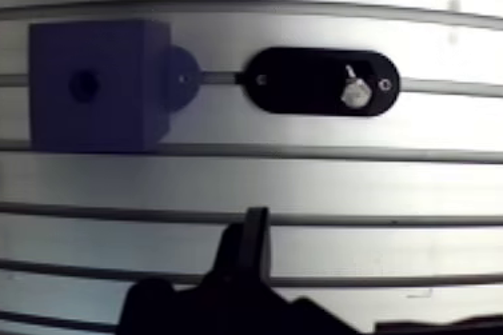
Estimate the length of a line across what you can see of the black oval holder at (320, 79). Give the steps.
True span ≈ 4.5 cm
Edge pixels: (317, 115), (319, 48)
Apparent span = sqrt((319 - 317)^2 + (115 - 48)^2) = 67 px
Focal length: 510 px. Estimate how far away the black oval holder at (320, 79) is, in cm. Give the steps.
Depth = focal length * true span / apparent span = 510 * 4.5 / 67 = 34.3 cm
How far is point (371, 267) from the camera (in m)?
0.380
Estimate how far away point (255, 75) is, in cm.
33.5
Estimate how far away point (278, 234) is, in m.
0.370
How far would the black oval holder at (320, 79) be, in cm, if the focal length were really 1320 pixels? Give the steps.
Depth = focal length * true span / apparent span = 1320 * 4.5 / 67 = 88.7 cm
